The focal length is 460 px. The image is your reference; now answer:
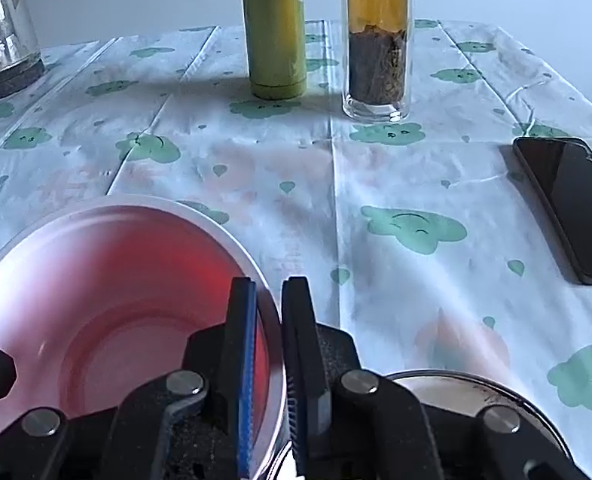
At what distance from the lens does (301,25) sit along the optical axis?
0.41 metres

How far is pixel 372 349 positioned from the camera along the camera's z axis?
0.23 metres

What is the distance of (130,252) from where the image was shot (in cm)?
16.0

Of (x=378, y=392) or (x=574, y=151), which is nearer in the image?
(x=378, y=392)

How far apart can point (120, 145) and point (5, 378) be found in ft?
0.96

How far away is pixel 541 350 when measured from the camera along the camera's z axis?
0.709 ft

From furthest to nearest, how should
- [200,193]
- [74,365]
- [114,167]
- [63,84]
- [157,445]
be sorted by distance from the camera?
[63,84]
[114,167]
[200,193]
[74,365]
[157,445]

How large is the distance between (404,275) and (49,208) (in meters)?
0.26

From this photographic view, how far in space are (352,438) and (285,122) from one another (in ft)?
1.17

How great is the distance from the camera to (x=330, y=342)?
0.10 m

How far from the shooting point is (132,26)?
163.9 cm

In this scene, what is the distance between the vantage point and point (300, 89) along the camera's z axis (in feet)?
1.47

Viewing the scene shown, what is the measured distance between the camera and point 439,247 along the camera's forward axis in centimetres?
27.9

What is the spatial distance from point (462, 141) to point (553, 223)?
0.12 m

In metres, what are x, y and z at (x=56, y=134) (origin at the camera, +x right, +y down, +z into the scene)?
(-0.239, -0.100, 0.409)

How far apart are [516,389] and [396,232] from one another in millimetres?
125

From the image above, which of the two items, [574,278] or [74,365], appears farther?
[574,278]

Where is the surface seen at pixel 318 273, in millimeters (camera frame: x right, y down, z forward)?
(13, 19, 265)

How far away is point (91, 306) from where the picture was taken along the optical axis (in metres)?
0.17

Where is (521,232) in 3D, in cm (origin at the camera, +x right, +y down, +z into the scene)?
(15.0, 0.0, 28.3)

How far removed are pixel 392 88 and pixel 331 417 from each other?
0.35 meters

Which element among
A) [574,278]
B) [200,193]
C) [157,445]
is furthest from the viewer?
[200,193]
